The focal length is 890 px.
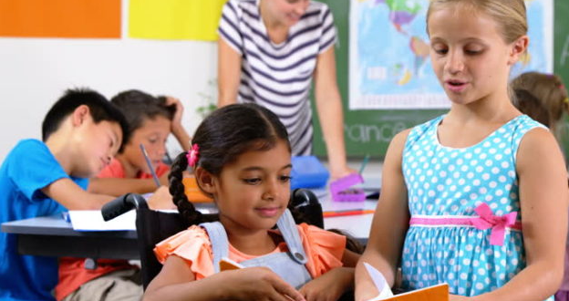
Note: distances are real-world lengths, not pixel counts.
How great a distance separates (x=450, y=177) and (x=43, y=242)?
117cm

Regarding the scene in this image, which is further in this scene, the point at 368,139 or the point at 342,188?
the point at 368,139

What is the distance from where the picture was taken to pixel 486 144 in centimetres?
137

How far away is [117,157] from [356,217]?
1193 millimetres

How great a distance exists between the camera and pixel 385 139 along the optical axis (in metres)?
4.52

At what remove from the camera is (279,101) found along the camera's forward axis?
3.77m

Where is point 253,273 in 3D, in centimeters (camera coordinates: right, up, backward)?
(-5, -18, -135)

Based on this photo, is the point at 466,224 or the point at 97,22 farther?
the point at 97,22

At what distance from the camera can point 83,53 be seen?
4743 millimetres

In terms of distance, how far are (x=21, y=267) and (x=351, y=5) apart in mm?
2641

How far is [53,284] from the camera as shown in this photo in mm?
2386

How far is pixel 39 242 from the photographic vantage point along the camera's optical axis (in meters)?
2.19

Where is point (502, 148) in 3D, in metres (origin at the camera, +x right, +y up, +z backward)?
(0.33, 0.00, -1.35)

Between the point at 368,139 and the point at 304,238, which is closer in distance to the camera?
the point at 304,238

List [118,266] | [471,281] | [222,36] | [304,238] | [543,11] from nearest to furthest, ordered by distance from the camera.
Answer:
[471,281] < [304,238] < [118,266] < [222,36] < [543,11]

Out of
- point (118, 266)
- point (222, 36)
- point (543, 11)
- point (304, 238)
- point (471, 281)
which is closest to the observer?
point (471, 281)

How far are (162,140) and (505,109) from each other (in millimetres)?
2041

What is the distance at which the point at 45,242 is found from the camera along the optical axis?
2.18 meters

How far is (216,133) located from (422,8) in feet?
9.91

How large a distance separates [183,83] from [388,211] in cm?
327

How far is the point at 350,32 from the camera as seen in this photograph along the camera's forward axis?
14.8 ft

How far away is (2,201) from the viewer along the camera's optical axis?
7.83 ft

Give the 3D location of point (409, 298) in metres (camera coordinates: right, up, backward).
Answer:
(0.16, -0.19, -1.15)
